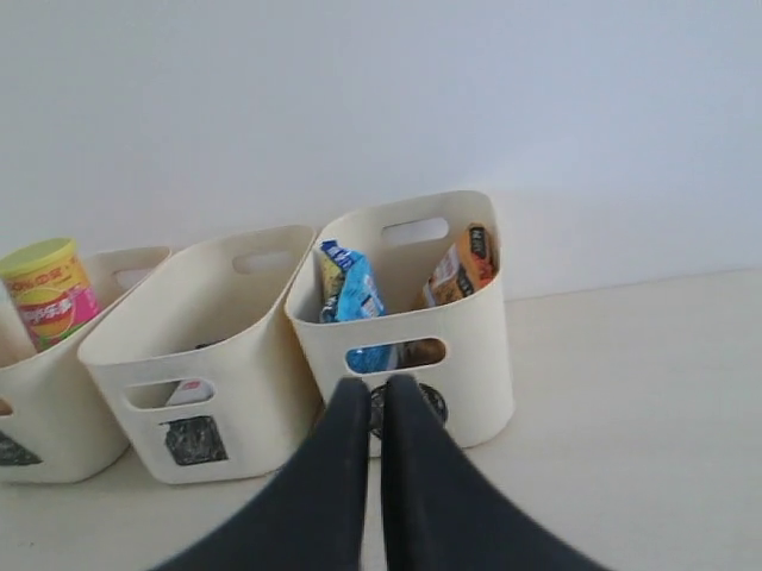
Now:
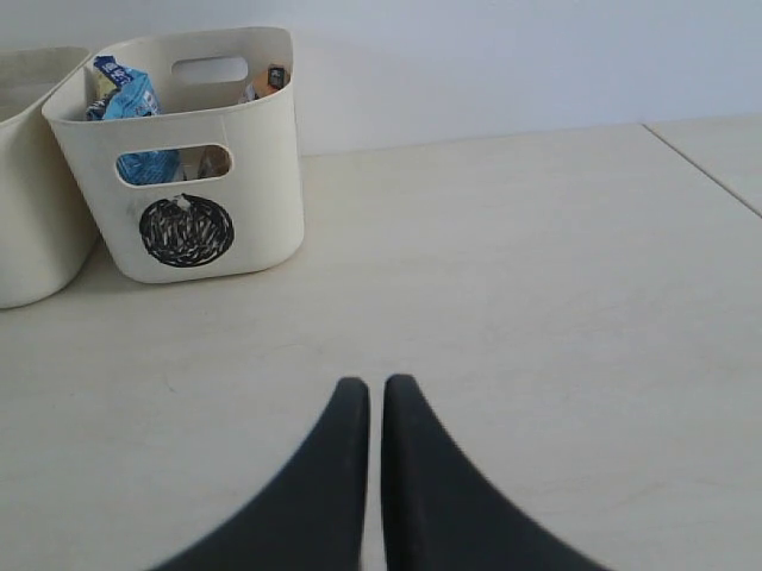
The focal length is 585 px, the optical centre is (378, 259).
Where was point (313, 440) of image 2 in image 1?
on the gripper
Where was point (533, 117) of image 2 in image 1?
[761, 250]
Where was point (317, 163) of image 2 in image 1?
[516, 309]
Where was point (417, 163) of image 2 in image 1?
[626, 309]
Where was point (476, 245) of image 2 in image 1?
[713, 424]
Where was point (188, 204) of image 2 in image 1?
hidden
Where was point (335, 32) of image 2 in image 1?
[531, 188]
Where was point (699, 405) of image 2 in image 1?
out of view
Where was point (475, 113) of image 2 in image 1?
[689, 251]
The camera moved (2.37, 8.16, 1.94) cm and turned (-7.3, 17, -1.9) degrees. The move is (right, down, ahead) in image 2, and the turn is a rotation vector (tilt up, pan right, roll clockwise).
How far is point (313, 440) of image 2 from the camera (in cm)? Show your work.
Same point in image 1: it moves with the camera, so can't triangulate
Depth by eye ≈ 8.9 cm
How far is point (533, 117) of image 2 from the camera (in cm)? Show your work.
Same point in image 1: (761, 250)
Lens distortion: small
Without the rotation = (761, 250) rotated by (7.3, -17, 1.9) degrees = (551, 189)
Shift in y = 189 - 117 = 72 px
Pixels from centre = 189 - 259 = -70 px
Depth = (focal length * move down - pixels from centre * move ahead) / shift = (585 * 8.16 - (-70) * 1.94) / 72 = (4773.6 - (-135.8)) / 72 = 4909.4 / 72 = 68.2 cm
